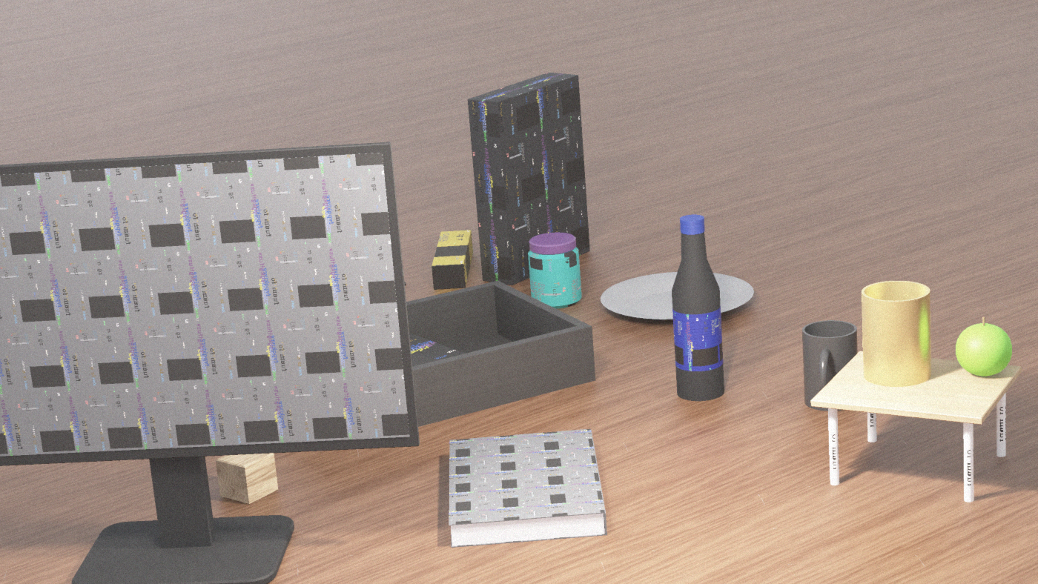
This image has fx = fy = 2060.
I'd like the distance from the camera to the point at (x=898, y=351).
=> Approximately 2.28 m
From this vantage point, how far off is the monitor at (x=201, y=333)?
=> Approximately 2.16 m
How far does the point at (x=953, y=382) lie from the point of view of this shot?
=> Approximately 2.29 m
I'd like the distance from the camera to the cube at (x=247, y=476).
=> Approximately 2.36 m
Tell me how far into the scene the book at (x=525, y=488) sits, measured from the camera.
=> Approximately 2.29 m
Is the point at (x=83, y=208) nearer the camera than the point at (x=428, y=336) is? Answer yes or no.
=> Yes
Which of the point at (x=880, y=201) and the mug at (x=826, y=354) is the camera farther from?
=> The point at (x=880, y=201)
